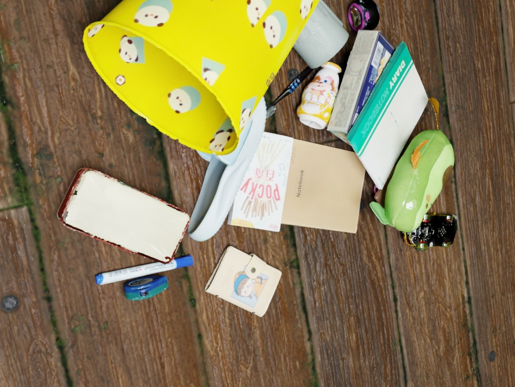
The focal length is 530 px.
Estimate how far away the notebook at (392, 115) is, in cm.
91.9
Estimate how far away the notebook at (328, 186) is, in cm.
93.6
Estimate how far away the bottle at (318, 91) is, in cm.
90.1
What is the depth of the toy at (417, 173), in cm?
93.6
